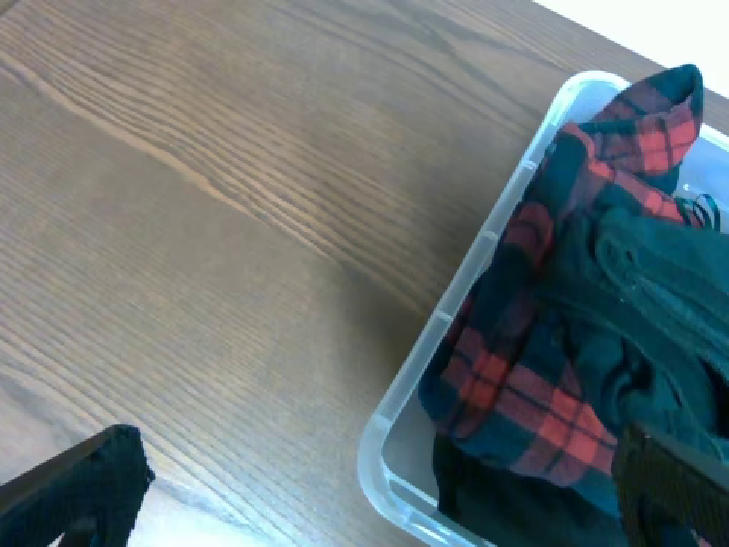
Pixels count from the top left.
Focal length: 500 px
is the spot at (544, 198) closer than 10 cm to the camera
a. Yes b. No
b
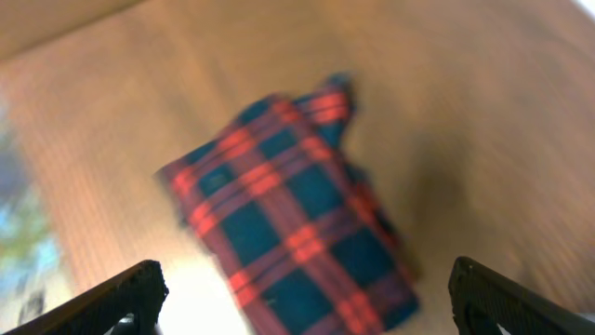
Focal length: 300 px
is the spot at (8, 247) closer than 80 cm to the camera
a. No b. Yes
b
